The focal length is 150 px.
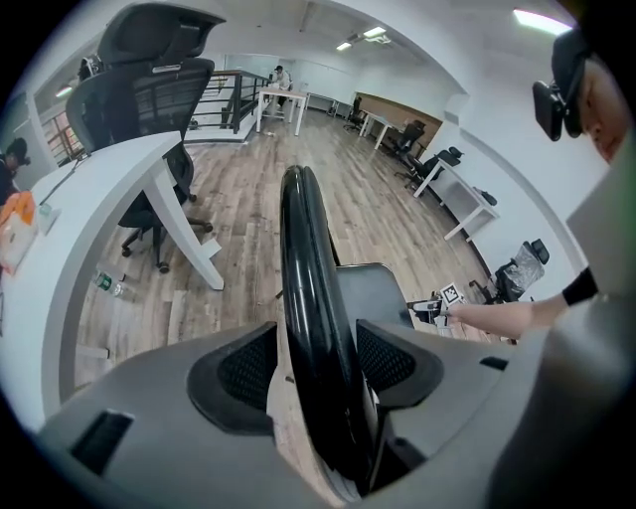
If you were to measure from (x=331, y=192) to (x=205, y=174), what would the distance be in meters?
1.379

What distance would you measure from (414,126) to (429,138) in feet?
1.488

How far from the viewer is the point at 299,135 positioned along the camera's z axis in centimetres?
253.3

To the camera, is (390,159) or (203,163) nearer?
(203,163)

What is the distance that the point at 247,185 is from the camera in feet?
4.273

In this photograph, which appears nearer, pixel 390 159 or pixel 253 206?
pixel 253 206

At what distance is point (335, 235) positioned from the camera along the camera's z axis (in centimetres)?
122.4

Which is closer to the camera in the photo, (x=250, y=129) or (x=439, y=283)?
(x=439, y=283)

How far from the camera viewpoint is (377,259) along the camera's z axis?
1.196 metres

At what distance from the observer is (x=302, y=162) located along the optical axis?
1.837m

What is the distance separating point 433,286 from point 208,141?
342.4 cm

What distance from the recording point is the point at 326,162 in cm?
202.3

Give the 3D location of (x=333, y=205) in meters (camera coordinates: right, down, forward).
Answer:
(0.147, -0.434, 1.452)

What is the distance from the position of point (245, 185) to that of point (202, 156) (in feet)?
3.172

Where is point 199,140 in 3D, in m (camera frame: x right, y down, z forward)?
(-1.776, -1.613, 1.572)

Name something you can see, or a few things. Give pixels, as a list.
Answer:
- backrest (303,298)

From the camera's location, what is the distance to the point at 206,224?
88.7 cm

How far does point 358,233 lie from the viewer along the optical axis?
1319 mm
